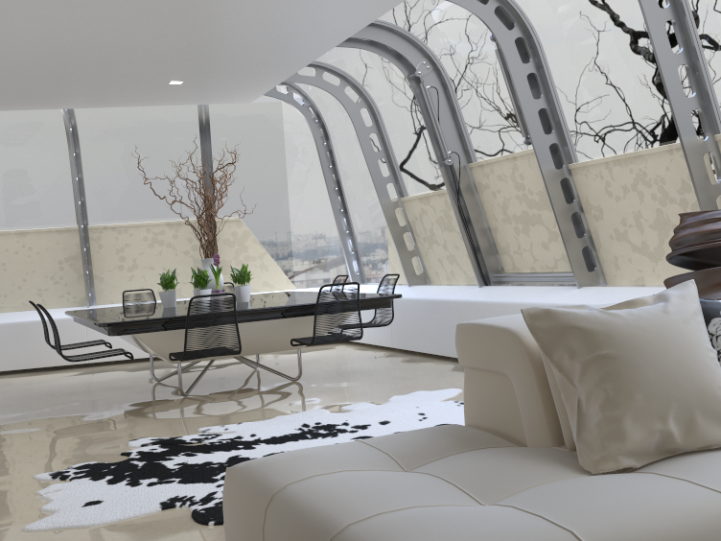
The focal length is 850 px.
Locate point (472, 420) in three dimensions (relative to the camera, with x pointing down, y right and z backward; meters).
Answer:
(0.56, 0.42, -3.17)

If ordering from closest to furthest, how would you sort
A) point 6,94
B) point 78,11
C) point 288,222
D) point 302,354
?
point 78,11 → point 6,94 → point 302,354 → point 288,222

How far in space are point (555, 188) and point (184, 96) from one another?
165 inches

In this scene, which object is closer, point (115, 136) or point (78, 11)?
point (78, 11)

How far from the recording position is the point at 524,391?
2.80 m

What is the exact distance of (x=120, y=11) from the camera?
5.88 m

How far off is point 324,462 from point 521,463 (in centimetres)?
61

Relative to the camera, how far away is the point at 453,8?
708 centimetres

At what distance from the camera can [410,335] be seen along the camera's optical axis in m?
9.16

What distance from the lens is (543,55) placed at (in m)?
6.68

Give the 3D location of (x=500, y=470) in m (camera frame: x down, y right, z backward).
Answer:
(0.57, 0.40, -2.41)

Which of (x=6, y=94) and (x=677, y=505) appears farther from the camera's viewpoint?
(x=6, y=94)

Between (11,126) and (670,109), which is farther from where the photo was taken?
(11,126)

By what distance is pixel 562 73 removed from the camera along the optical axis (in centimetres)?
655

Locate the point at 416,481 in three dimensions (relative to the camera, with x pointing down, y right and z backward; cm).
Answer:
(59, 16, -239)

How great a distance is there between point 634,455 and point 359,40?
6.07 m

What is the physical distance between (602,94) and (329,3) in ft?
6.99

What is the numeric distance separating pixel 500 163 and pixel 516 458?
213 inches

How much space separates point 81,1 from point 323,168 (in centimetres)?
543

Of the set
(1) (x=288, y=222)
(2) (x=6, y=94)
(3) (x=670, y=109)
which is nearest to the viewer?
(3) (x=670, y=109)

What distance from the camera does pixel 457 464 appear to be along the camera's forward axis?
8.28 ft

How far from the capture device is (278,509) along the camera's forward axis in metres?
2.39

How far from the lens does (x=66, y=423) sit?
21.9 feet
